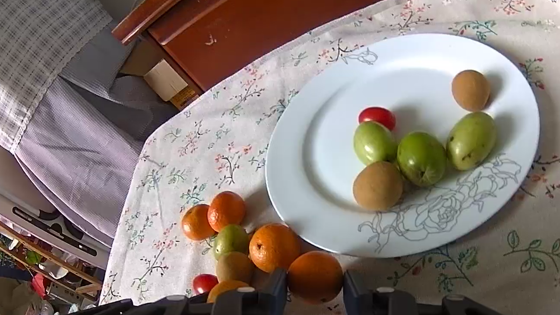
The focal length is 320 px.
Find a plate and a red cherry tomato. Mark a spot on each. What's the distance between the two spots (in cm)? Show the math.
Plate: at (313, 166), depth ≈ 24.0 cm
Red cherry tomato: at (381, 115), depth ≈ 21.2 cm
Gap in the image plane ≈ 5.6 cm
Depth gap = 24.0 - 21.2 = 2.8 cm
Total distance = √(gap in the image plane² + depth gap²) = √(5.6² + 2.8²) = 6.3 cm
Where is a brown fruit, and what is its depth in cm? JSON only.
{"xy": [469, 84], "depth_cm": 18.1}
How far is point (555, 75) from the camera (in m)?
0.177
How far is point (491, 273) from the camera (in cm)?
14.4
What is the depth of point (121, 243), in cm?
33.8
